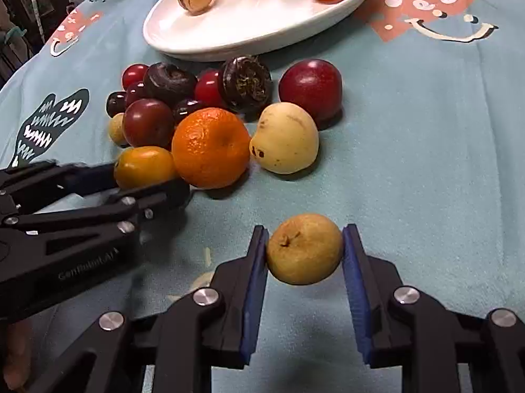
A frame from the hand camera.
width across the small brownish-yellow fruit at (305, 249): 0.026 meters
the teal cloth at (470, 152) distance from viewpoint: 0.167 meters
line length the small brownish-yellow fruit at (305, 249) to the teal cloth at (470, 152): 0.117 meters
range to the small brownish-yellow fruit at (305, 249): 0.104 meters
